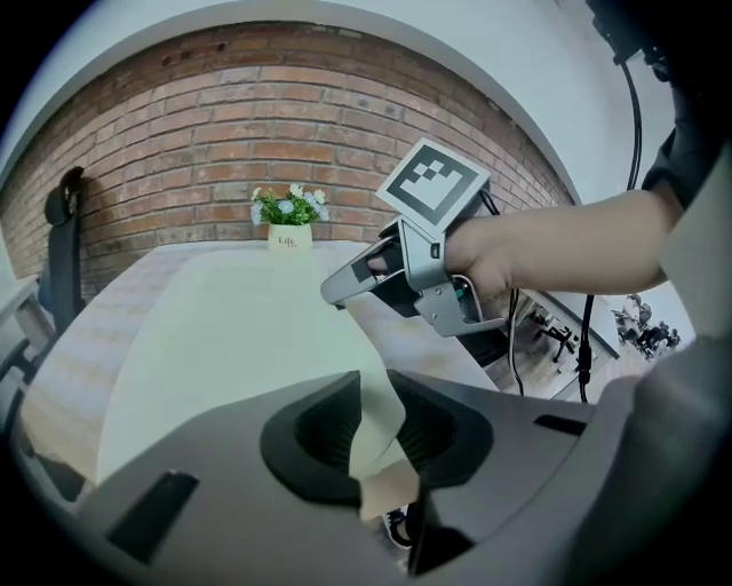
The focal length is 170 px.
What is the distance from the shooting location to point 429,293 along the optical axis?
0.143 metres

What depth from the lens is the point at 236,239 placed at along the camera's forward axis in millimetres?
464

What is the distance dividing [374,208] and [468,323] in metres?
0.525

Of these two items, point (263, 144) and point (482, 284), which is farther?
point (263, 144)

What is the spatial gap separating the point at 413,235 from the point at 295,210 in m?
0.371

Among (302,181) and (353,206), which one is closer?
(302,181)

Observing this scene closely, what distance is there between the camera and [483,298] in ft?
0.443

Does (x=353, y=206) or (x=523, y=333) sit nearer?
(x=353, y=206)

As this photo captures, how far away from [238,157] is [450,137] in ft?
2.278

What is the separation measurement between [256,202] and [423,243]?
0.440 m

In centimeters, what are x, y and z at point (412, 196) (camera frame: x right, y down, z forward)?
(3.4, -7.1, 11.8)

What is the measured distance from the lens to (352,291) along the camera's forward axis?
173mm

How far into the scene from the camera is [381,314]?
1.057 feet

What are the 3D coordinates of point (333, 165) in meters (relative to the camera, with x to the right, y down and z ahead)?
(-0.101, -0.372, 0.441)

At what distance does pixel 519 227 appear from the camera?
10.0 cm

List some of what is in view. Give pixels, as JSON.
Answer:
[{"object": "cover", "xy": [379, 425]}]

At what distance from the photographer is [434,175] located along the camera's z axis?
10.9 cm

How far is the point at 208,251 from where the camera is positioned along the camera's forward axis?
0.396 metres
